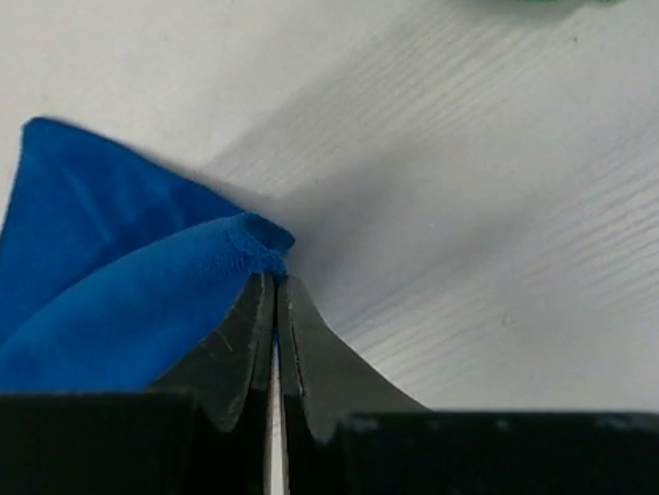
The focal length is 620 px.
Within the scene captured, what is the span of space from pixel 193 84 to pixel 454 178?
121 millimetres

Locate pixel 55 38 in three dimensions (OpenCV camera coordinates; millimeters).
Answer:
(-133, -101, 286)

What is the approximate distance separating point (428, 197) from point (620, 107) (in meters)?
0.075

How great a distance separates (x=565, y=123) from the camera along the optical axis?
22.9cm

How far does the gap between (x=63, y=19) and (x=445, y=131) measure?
0.617 ft

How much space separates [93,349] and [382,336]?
0.137 metres

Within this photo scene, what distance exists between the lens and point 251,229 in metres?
0.247

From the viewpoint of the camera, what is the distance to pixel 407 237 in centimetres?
25.7

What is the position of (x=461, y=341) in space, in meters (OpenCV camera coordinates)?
(0.053, 0.038, 0.260)

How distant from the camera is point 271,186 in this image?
270mm

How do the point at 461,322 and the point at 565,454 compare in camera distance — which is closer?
the point at 565,454

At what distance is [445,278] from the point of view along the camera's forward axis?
0.839ft

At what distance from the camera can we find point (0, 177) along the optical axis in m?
0.316

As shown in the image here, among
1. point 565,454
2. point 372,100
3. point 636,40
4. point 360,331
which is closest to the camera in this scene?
point 565,454

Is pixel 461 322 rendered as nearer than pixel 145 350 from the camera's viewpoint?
Yes

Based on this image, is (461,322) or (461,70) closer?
(461,70)

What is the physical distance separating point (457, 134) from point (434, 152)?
11 mm

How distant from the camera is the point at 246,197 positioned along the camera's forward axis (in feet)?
0.900

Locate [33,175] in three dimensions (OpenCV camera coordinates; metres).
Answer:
(-0.151, -0.037, 0.304)

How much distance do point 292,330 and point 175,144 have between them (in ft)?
0.639

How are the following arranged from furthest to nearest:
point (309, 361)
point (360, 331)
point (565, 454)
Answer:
point (360, 331), point (309, 361), point (565, 454)

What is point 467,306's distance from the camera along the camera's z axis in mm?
256

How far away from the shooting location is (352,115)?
0.252m
